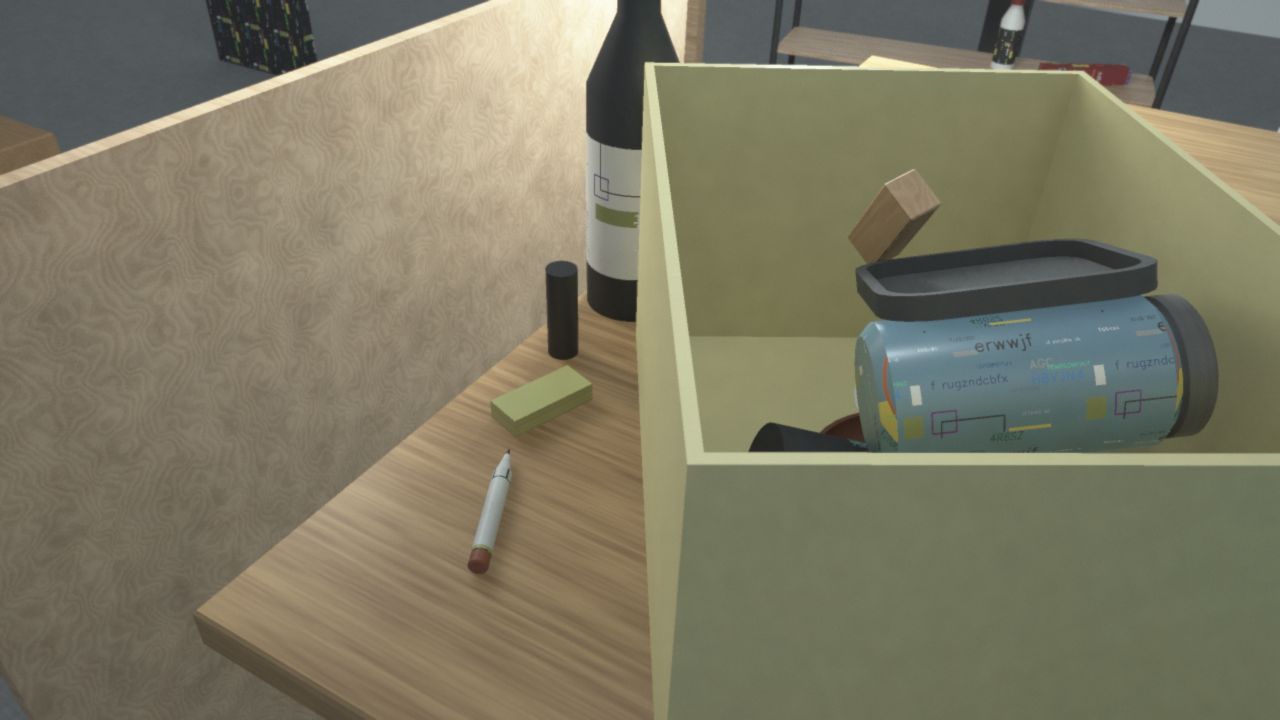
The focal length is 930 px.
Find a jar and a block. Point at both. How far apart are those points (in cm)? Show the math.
Jar: at (1038, 379), depth ≈ 40.4 cm
Block: at (894, 217), depth ≈ 50.9 cm
Gap in the image plane ≈ 9.3 cm
Depth gap = 50.9 - 40.4 = 10.5 cm
Straight-line distance = √(gap in the image plane² + depth gap²) = √(9.3² + 10.5²) = 14.0 cm
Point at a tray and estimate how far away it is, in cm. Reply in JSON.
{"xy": [1003, 271], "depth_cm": 50.4}
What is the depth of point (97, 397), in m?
0.78
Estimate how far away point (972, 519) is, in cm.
31.7
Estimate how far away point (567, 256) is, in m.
1.40
